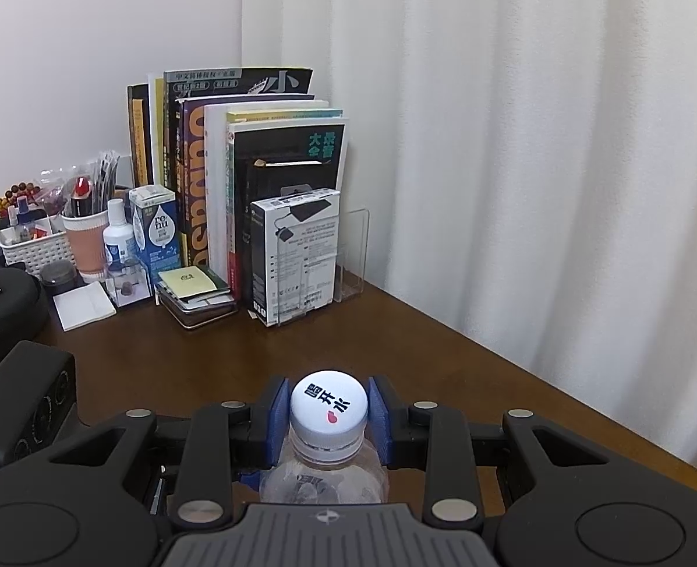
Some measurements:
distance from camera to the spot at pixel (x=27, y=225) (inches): 21.3
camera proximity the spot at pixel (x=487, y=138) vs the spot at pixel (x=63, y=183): spot at pixel (x=487, y=138)
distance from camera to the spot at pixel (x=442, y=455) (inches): 3.0
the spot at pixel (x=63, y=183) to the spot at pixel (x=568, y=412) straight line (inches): 30.8
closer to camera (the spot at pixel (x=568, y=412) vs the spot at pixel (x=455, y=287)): spot at pixel (x=568, y=412)
